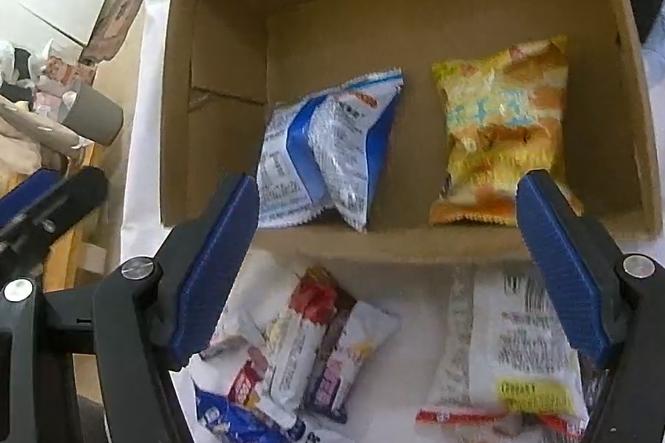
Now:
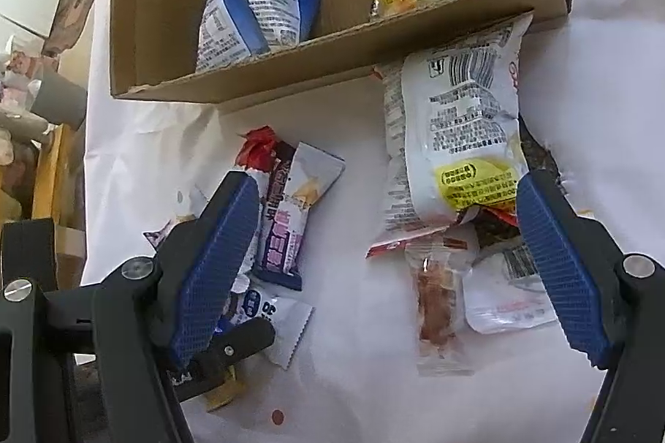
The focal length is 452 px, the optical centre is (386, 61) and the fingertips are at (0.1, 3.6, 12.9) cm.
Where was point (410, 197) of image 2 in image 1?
[467, 388]
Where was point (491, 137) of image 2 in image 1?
[554, 365]
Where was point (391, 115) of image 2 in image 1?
[457, 304]
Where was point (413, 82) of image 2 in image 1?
[487, 289]
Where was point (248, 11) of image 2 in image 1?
[313, 165]
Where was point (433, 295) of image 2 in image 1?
out of view
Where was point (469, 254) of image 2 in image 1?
[512, 433]
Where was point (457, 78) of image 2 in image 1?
[532, 304]
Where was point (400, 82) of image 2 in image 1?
[473, 282]
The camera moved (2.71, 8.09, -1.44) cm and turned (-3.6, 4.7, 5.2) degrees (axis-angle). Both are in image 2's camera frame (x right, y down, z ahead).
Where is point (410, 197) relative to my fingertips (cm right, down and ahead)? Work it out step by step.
Same point in image 1: (467, 388)
Lens distortion: too large to triangulate
Estimated depth ≈ 19.5 cm
Right of the camera ≈ 1.1 cm
Down from the camera ≈ 6.1 cm
Offset = (right, down, depth) - fingertips = (1.1, 6.1, 19.5) - (0.1, 3.6, 12.9) = (1.0, 2.5, 6.6) cm
Would closing now pinch that exact spot? no
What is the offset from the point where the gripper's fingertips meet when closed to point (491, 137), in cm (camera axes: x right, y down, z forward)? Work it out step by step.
Same point in image 1: (554, 365)
Lens distortion: too large to triangulate
Estimated depth ≈ 17.6 cm
Right of the camera ≈ 4.2 cm
Down from the camera ≈ 3.1 cm
Offset = (right, down, depth) - fingertips = (4.2, 3.1, 17.6) - (0.1, 3.6, 12.9) = (4.1, -0.5, 4.7) cm
Would closing now pinch that exact spot? no
